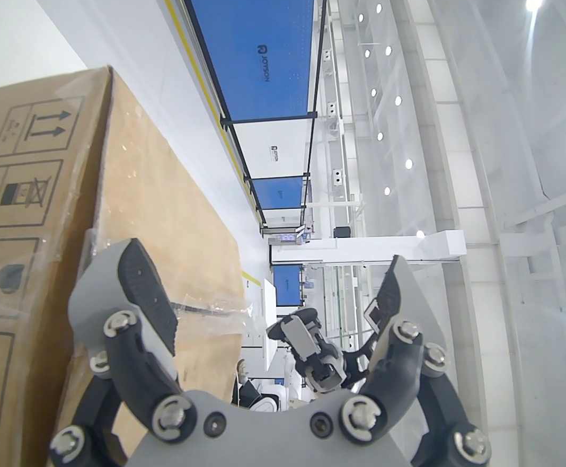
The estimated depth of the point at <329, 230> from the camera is 7.709 m.
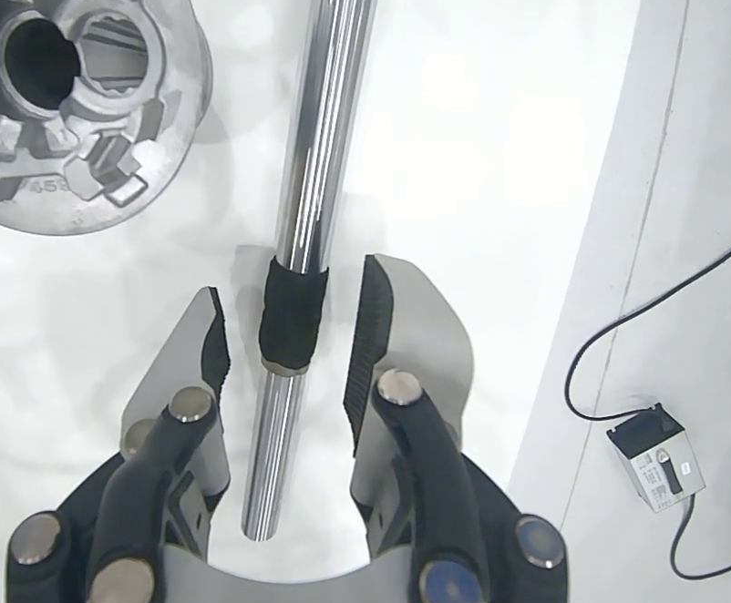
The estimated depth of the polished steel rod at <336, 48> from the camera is 0.099 m.
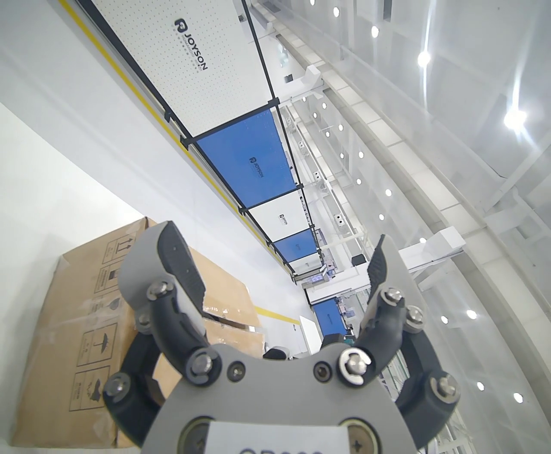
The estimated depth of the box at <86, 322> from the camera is 0.205 m.
